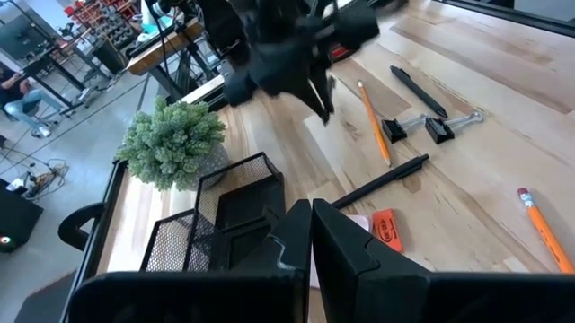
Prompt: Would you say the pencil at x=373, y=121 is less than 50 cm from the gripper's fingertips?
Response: yes

